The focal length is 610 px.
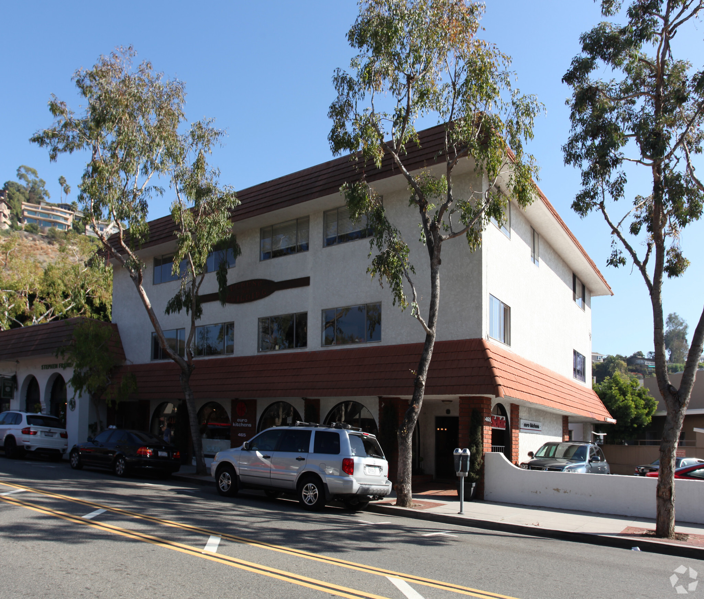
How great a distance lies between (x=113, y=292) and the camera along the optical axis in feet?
91.9

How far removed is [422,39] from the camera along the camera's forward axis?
1372 centimetres

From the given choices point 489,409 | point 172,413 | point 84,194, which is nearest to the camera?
point 489,409

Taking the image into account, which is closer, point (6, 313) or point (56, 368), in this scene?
point (56, 368)

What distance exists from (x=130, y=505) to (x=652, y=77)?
1322 centimetres

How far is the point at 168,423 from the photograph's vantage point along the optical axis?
24.0m

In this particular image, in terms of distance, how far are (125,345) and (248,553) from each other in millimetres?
20792

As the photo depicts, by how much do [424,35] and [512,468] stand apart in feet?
34.8

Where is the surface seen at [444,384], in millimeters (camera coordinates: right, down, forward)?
(2373, 2179, 15594)

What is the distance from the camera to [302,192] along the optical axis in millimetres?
19625

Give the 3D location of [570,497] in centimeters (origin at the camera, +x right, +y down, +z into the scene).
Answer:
(518, 470, 1439)

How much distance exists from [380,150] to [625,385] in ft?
95.1

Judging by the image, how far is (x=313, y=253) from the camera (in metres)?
20.3

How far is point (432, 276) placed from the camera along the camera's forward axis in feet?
45.7

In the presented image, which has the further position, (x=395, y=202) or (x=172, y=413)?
(x=172, y=413)

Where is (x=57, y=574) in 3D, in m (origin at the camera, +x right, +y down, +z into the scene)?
(-3.21, 3.00, 6.62)

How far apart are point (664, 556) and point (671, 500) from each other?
4.64 feet

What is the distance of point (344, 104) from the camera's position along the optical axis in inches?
568

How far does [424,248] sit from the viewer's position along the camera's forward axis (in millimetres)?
17594

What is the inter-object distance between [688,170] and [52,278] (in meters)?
41.8

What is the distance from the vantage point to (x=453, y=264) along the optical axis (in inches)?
669

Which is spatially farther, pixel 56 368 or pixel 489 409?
pixel 56 368

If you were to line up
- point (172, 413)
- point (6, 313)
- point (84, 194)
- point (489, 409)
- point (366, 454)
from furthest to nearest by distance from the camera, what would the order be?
point (6, 313) → point (172, 413) → point (84, 194) → point (489, 409) → point (366, 454)
